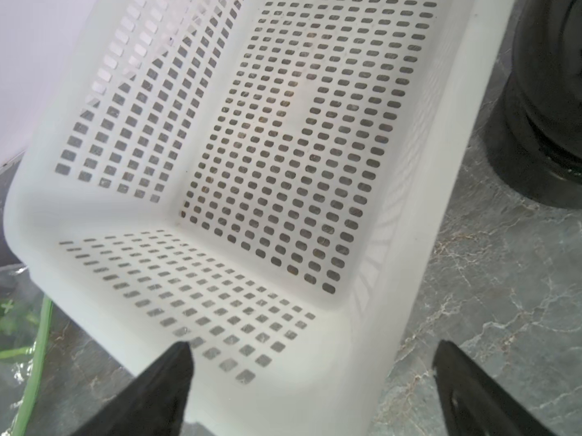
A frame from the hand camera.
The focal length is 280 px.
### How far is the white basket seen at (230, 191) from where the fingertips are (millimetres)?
185 millimeters

